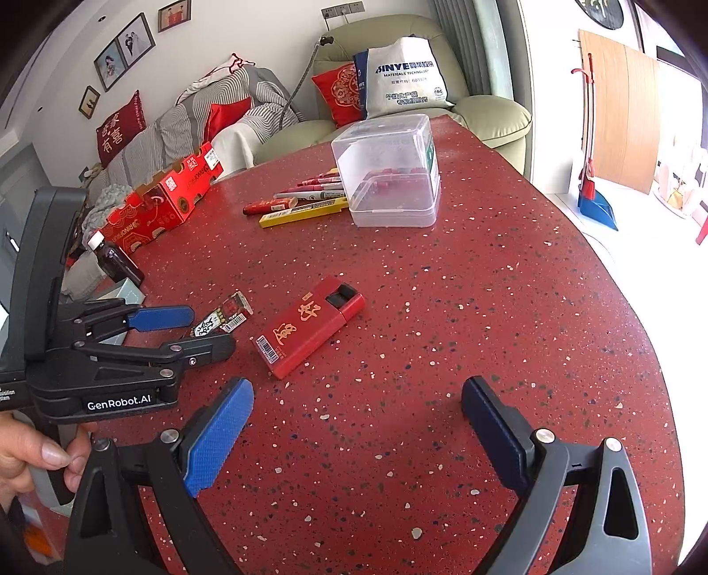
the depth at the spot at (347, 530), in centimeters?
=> 8.7 cm
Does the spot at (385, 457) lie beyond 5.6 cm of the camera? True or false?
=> True
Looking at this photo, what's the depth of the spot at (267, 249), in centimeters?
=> 24.2 cm
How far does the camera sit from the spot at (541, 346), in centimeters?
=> 11.6 cm
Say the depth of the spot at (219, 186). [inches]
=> 18.5 in
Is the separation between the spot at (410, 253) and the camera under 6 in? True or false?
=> False
